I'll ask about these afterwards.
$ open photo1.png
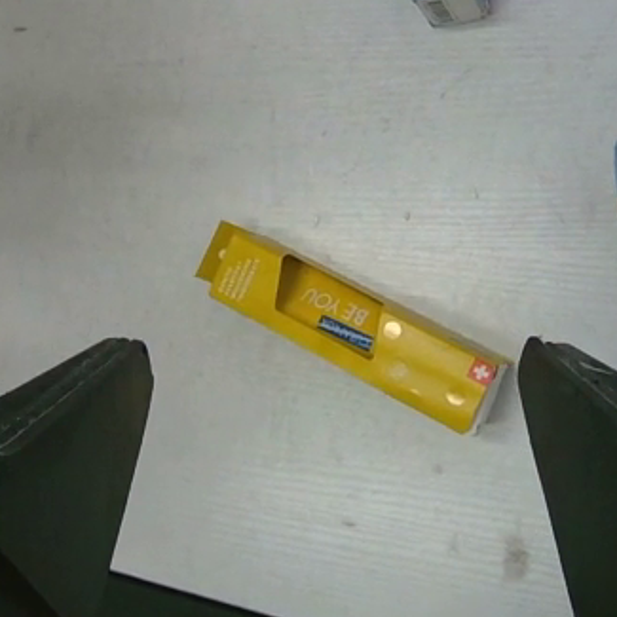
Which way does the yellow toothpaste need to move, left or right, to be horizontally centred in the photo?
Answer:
left
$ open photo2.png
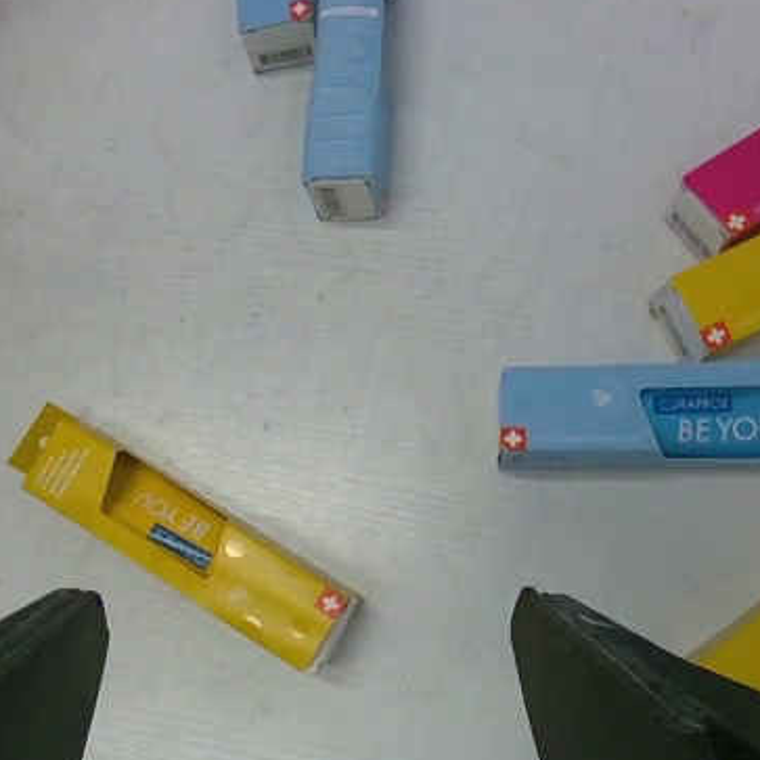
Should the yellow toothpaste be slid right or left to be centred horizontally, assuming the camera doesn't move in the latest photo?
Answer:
right
